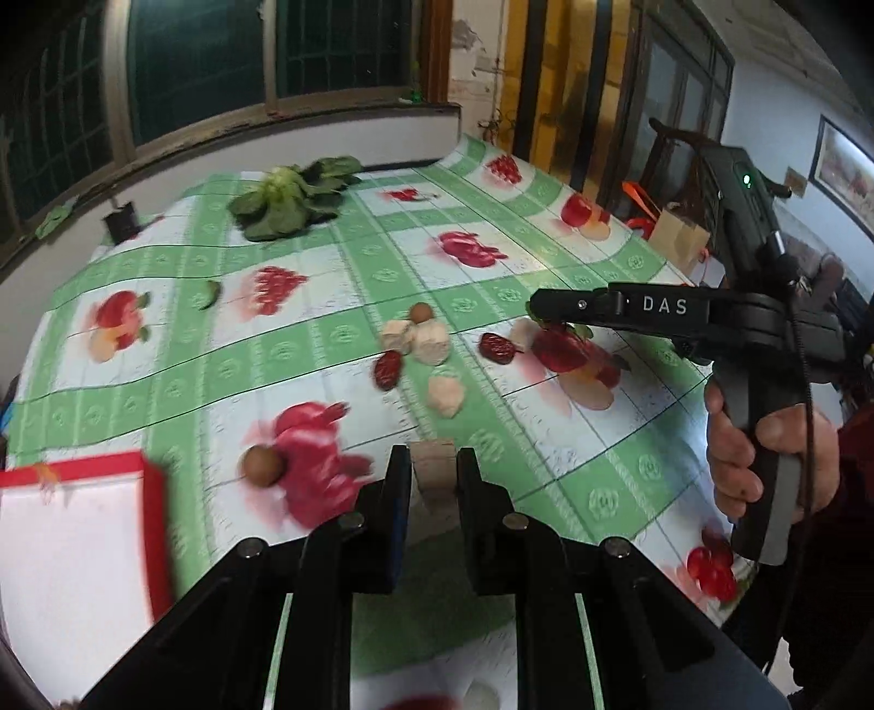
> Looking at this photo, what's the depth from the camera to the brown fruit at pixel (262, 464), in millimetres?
157 mm
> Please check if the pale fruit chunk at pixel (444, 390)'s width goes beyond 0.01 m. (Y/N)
Y
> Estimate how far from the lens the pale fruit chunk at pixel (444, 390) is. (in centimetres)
20.5 cm
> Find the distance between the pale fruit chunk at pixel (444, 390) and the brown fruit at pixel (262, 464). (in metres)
0.114 m
